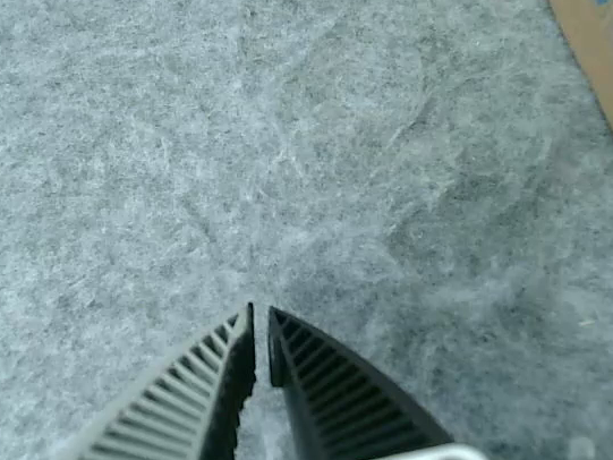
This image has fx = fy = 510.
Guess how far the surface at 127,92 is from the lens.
203 millimeters

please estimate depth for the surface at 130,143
194 millimeters

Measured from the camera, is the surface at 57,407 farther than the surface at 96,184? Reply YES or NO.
NO

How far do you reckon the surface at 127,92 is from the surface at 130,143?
24 millimeters

